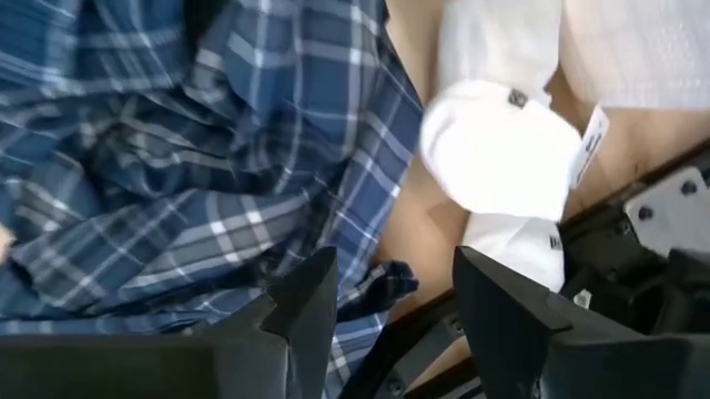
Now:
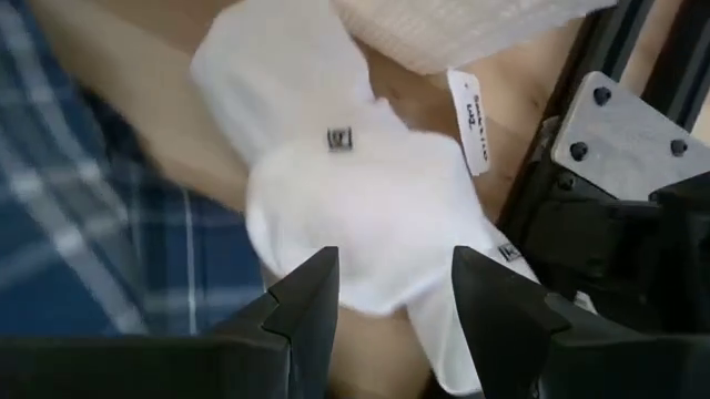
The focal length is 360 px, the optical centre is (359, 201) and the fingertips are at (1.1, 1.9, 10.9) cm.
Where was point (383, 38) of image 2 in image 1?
[572, 55]
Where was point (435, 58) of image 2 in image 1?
[596, 90]
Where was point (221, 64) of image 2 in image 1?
[472, 9]
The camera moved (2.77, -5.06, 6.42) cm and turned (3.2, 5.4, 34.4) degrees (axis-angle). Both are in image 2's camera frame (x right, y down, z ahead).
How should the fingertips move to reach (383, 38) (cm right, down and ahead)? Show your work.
Same point in image 1: (572, 55)
Lens distortion: small
With the camera's turn undone = (572, 55) rotated by (-3.2, -5.4, -34.4) degrees = (421, 3)
Disparity in x = 421 - 383 = 38 px
Pixels from centre = 421 - 359 = 62 px
Depth = (focal length * move right - pixels from centre * move ahead) / disparity = (360 * 2.77 - 62 * 6.42) / 38 = (997.2 - 398.04) / 38 = 599.16 / 38 = 15.8 cm
Right of the camera = (x - centre x) * depth / focal length = (383 - 359) * 15.8 / 360 = 1.1 cm
Down from the camera = (y - centre y) * depth / focal length = (38 - 201) * 15.8 / 360 = -7.2 cm
Offset = (right, down, depth) - fingertips = (1.1, -7.2, 15.8) - (1.1, 1.9, 10.9) = (0.0, -9.1, 4.9) cm
Would the fingertips close on that exact spot? no
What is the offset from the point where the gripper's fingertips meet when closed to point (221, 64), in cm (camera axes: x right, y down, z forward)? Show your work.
Same point in image 1: (472, 9)
Lens distortion: small
With the camera's turn undone = (472, 9) rotated by (-3.2, -5.4, -34.4) degrees = (319, 16)
Disparity in x = 319 - 221 = 98 px
Pixels from centre = 319 - 359 = -40 px
Depth = (focal length * move right - pixels from centre * move ahead) / disparity = (360 * 2.77 - (-40) * 6.42) / 98 = (997.2 - (-256.8)) / 98 = 1254 / 98 = 12.8 cm
Right of the camera = (x - centre x) * depth / focal length = (221 - 359) * 12.8 / 360 = -4.9 cm
Down from the camera = (y - centre y) * depth / focal length = (64 - 201) * 12.8 / 360 = -4.9 cm
Offset = (right, down, depth) - fingertips = (-4.9, -4.9, 12.8) - (1.1, 1.9, 10.9) = (-6.0, -6.8, 1.9) cm
Would the fingertips close on that exact spot? no
